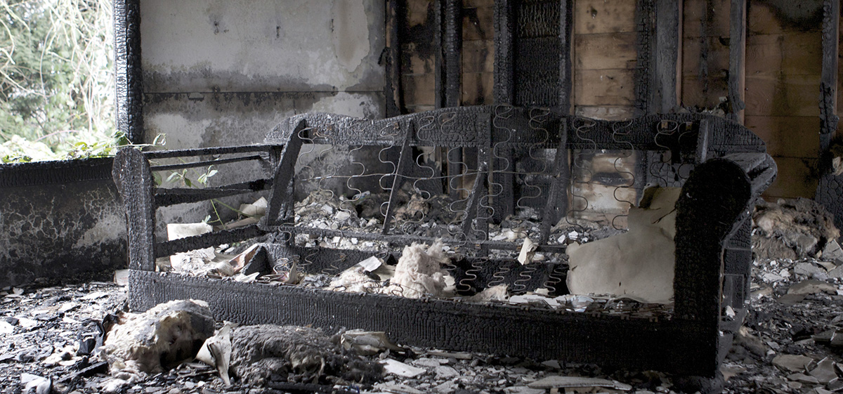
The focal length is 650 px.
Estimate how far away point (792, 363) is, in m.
2.887
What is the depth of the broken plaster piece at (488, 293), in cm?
345.5
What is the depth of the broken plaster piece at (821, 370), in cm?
277.9
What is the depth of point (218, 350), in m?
2.822
